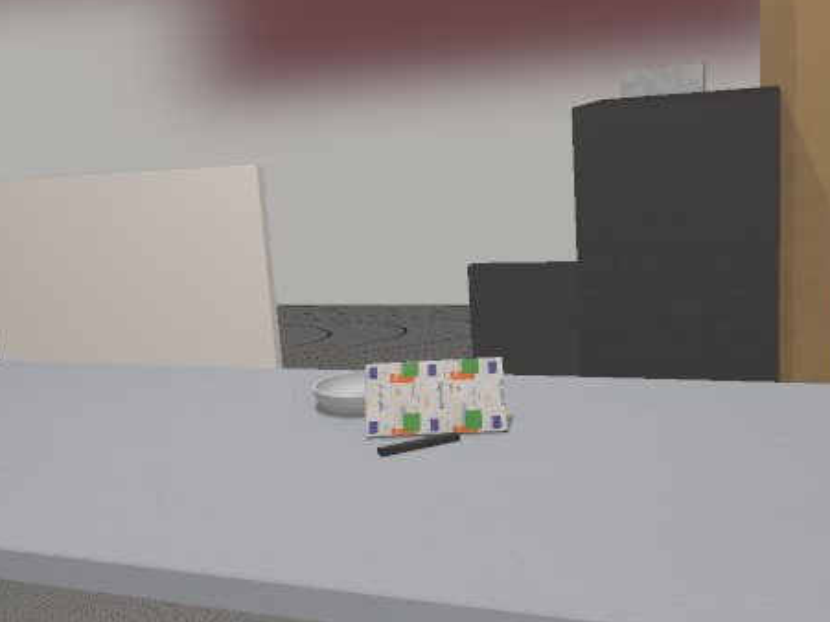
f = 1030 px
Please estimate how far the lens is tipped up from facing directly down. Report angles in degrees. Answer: 78
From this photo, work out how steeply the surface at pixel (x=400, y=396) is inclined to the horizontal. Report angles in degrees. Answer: 47
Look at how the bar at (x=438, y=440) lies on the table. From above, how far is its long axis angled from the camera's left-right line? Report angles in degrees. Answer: 25
